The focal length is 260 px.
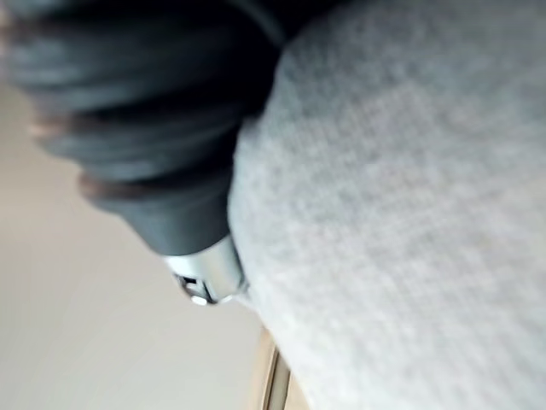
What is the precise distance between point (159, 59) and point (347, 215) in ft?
0.139

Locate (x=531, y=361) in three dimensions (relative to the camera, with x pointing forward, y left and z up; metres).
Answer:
(0.030, -0.032, -0.018)

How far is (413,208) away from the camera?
4.2cm

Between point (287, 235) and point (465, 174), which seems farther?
point (287, 235)

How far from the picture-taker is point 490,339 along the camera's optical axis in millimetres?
34

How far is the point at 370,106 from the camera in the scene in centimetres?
4.1

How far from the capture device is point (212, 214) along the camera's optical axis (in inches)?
2.54

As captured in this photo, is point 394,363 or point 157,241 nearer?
point 394,363

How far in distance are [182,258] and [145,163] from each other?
0.029 m

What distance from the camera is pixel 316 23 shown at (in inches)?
1.74

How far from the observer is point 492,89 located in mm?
34

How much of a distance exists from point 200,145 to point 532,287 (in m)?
0.058

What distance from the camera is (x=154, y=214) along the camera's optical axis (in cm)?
5.9

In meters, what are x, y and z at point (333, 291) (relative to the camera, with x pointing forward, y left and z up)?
(0.052, -0.014, -0.016)

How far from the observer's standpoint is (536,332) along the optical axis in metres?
0.031

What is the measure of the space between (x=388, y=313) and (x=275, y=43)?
53 mm

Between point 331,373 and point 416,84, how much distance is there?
0.056 meters

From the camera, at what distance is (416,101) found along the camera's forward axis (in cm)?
3.8

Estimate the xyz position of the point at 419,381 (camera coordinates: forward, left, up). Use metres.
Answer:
(0.039, -0.023, -0.026)

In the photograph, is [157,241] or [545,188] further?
[157,241]
